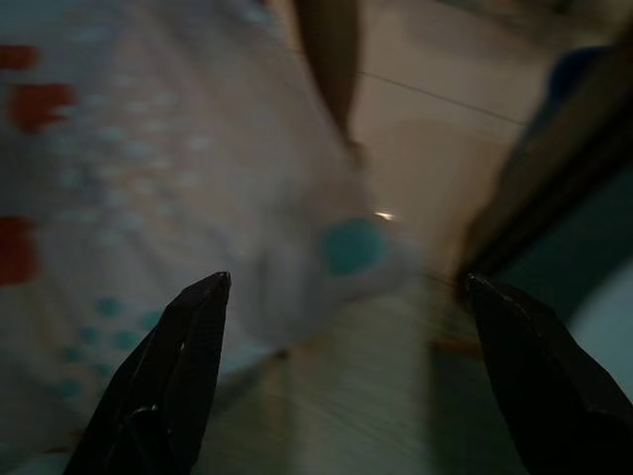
Give me the depth of the surface at [436, 207].
A: 1.97 meters
B: 1.27 meters
C: 0.53 meters
D: 0.82 meters
D
distance the surface at [251, 427] and the surface at [215, 100]
A: 0.92 meters
B: 0.56 meters
B
Let me check the distance from the surface at [80, 398] to the surface at [107, 161].
A: 0.15 meters
B: 0.11 meters
A
Depth check: which is nearer the camera, the surface at [107, 161] or the surface at [194, 42]?
A: the surface at [107, 161]
B: the surface at [194, 42]
A
depth of the surface at [215, 100]
A: 0.14 meters
B: 0.64 meters
C: 0.29 meters
C
camera to the surface at [251, 427] distance pls
A: 0.67 meters
B: 2.42 meters
C: 1.03 meters
D: 1.58 meters
A
What is the depth value of the surface at [277, 182]?
A: 1.74 meters
B: 0.50 meters
C: 0.94 meters
D: 0.27 meters
D
